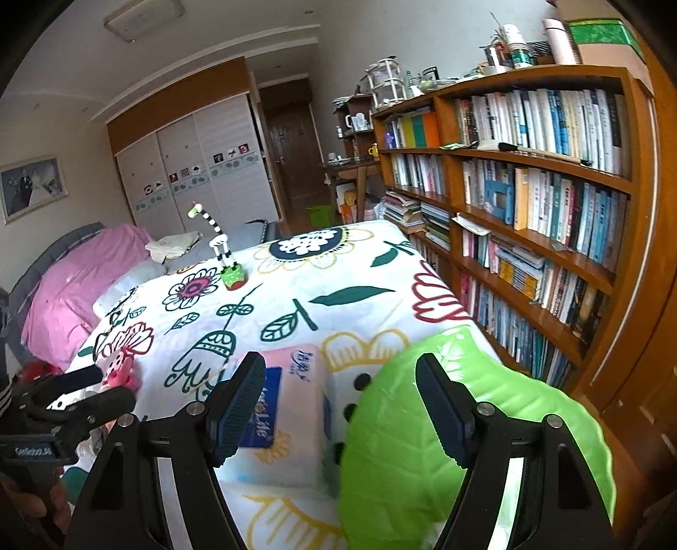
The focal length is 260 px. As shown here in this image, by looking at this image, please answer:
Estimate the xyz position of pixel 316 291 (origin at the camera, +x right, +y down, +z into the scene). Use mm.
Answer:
(-32, 7, 374)

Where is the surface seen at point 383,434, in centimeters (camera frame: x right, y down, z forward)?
(3.0, 10.1, 15.6)

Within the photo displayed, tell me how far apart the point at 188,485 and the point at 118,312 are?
0.67 meters

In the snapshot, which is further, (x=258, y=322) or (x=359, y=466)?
(x=258, y=322)

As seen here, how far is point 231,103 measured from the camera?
8.776ft

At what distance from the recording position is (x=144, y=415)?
8.69 inches

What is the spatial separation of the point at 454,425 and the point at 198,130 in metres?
3.99

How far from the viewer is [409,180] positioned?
147.8 cm

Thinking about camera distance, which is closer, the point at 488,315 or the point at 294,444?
the point at 294,444

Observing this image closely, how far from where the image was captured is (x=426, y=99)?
2.786 ft

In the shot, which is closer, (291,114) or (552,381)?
(552,381)

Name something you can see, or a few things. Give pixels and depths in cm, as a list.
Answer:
- green tray [402, 451]: 15.4 cm

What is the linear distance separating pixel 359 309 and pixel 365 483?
217 millimetres

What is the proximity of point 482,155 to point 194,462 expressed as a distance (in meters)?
0.97

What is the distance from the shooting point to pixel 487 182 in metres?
0.82

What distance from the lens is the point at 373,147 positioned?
201.1cm

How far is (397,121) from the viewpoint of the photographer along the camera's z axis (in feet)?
4.45

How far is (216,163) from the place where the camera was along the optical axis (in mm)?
3036
